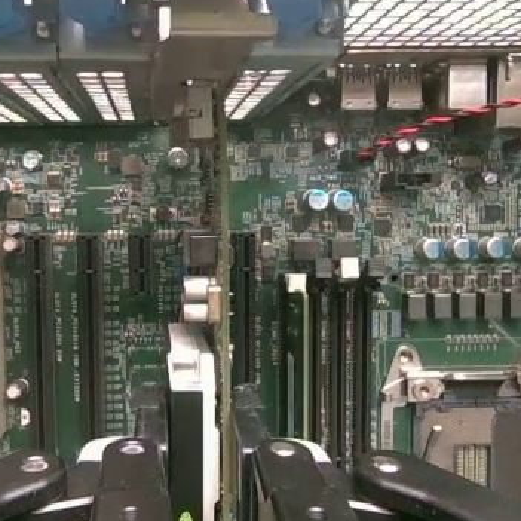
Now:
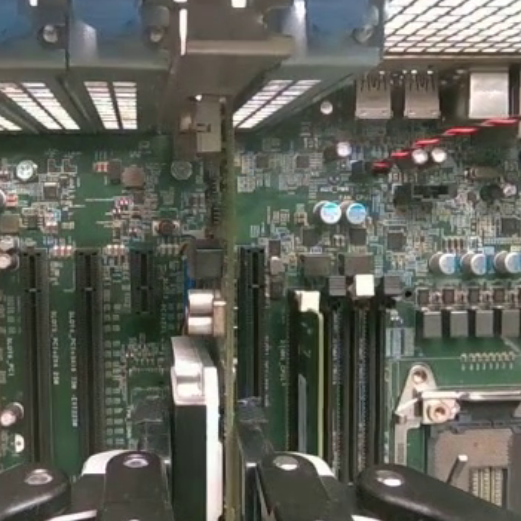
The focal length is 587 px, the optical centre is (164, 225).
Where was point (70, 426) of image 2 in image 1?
[72, 401]
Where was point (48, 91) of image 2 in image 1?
[45, 82]
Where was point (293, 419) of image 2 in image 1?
[283, 396]
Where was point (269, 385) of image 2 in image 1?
[260, 364]
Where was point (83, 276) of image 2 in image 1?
[85, 260]
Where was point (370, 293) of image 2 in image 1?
[355, 275]
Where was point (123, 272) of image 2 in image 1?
[123, 256]
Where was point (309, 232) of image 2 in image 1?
[299, 218]
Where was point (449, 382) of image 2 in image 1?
[434, 362]
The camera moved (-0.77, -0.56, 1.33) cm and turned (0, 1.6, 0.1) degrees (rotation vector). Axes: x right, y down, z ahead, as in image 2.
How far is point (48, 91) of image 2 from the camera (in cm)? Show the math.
Same point in image 1: (45, 82)
Lens distortion: small
With the camera's turn undone = (45, 82) rotated by (0, -1.6, -0.1) degrees = (28, 81)
Shift in x = 28 − 48 = -20 px
Pixels from centre = 28 − 164 = -136 px
Depth = (focal length × move right − pixels from centre × move ahead) / shift = (587 × (-0.77) − (-136) × 1.33) / (-20) = (-451.99 − (-180.88)) / (-20) = -271.11 / (-20) = 13.6 cm
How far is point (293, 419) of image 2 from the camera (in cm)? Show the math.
Same point in image 1: (283, 396)
Lens distortion: small
With the camera's turn undone = (283, 396) rotated by (0, -1.6, -0.1) degrees = (266, 395)
Shift in x = 266 − 293 = -27 px
Pixels from centre = 266 − 164 = 102 px
Depth = (focal length × move right − pixels from centre × move ahead) / shift = (587 × (-0.77) − 102 × 1.33) / (-27) = (-451.99 − 135.66) / (-27) = -587.65 / (-27) = 21.8 cm
